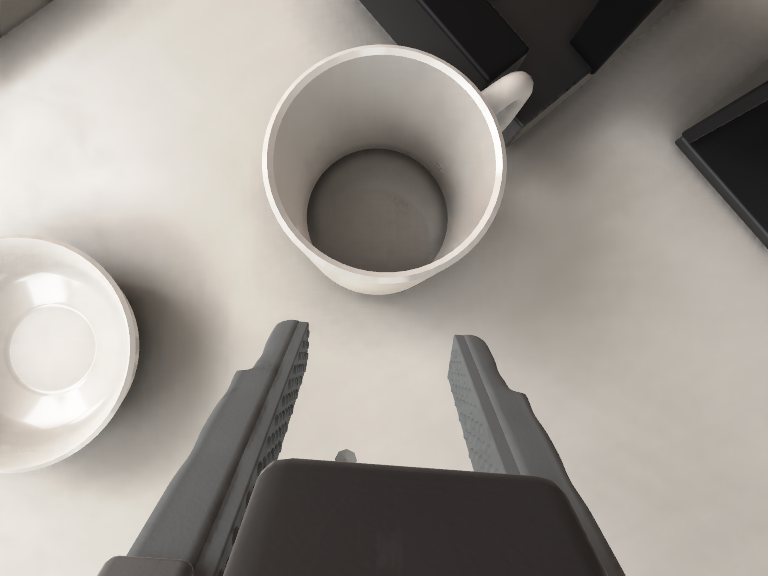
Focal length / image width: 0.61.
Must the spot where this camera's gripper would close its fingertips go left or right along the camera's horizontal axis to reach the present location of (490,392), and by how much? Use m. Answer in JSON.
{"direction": "right", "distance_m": 0.030}

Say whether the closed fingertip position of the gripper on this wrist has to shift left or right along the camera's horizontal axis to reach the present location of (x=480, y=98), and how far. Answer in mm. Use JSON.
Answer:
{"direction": "right", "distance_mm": 37}

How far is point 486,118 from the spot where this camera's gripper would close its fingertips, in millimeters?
94

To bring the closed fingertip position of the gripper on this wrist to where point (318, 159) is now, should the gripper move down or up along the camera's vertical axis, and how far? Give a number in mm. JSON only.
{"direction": "up", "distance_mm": 87}

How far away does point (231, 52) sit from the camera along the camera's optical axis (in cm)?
27.3

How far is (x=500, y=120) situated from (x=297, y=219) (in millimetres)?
109

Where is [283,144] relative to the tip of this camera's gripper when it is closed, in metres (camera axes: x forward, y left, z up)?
(0.018, 0.038, 0.078)

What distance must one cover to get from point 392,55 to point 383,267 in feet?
0.369

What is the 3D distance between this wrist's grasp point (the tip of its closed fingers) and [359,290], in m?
0.075

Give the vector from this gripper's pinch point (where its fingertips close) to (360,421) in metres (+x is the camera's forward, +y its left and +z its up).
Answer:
(0.093, 0.011, -0.051)

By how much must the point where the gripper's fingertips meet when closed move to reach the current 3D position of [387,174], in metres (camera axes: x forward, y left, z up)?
(0.098, -0.003, 0.085)

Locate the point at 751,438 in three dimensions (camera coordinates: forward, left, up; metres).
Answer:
(0.269, -0.208, -0.085)

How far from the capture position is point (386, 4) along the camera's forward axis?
0.232 meters

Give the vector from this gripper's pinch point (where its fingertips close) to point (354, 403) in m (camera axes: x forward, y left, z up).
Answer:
(0.093, 0.015, -0.042)

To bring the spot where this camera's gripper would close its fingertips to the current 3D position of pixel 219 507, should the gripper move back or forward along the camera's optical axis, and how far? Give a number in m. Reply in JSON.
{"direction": "back", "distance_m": 0.085}

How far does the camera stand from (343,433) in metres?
0.259

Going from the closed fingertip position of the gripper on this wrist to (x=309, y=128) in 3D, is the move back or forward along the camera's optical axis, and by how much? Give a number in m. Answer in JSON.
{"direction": "forward", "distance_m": 0.039}

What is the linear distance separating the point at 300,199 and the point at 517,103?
111 mm

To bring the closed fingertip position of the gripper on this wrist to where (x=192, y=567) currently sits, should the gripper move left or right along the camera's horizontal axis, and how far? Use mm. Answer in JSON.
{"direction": "left", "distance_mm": 26}

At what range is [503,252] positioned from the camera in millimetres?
271
